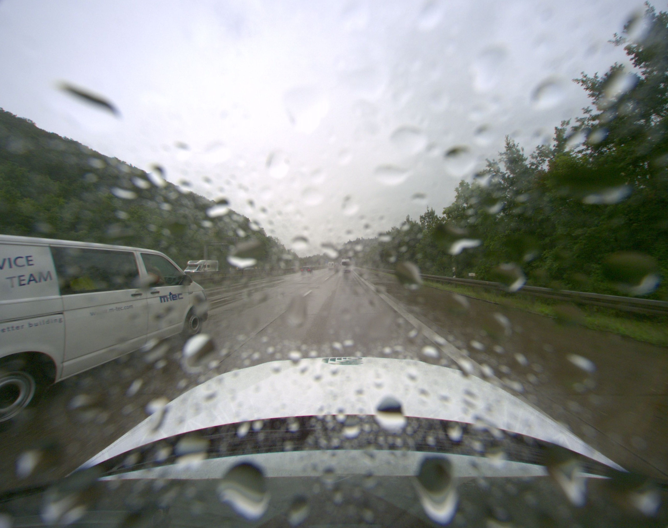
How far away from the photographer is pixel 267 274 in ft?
111

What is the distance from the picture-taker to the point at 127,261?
12.7 ft

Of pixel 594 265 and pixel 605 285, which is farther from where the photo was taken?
pixel 594 265

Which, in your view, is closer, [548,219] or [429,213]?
[548,219]

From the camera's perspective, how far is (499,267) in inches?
642

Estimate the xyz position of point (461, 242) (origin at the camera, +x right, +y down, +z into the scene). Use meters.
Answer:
(12.32, -1.98, 25.10)

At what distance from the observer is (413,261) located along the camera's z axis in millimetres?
37693

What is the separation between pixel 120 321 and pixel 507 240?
22007 mm

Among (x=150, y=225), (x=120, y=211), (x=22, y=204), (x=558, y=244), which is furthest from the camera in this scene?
(x=150, y=225)

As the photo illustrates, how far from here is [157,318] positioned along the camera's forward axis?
4.18 metres

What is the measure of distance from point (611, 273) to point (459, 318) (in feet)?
24.2

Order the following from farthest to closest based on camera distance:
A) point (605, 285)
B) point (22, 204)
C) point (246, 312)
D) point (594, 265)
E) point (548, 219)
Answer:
point (22, 204) > point (548, 219) > point (594, 265) > point (605, 285) > point (246, 312)

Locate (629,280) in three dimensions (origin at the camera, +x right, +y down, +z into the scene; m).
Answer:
(9.83, 0.59, 8.46)

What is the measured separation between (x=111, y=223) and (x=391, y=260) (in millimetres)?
51257

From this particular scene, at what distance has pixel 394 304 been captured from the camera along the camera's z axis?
9.48m

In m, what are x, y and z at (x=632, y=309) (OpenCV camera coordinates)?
(6.30, 1.00, 5.35)

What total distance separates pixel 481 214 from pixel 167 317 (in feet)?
64.6

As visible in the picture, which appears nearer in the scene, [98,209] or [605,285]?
[605,285]

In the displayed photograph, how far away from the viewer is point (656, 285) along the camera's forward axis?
8.08 meters

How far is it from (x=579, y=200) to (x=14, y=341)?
57.7 ft

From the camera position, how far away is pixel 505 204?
1740 cm

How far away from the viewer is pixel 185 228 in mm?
61339

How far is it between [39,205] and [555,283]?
2220 inches
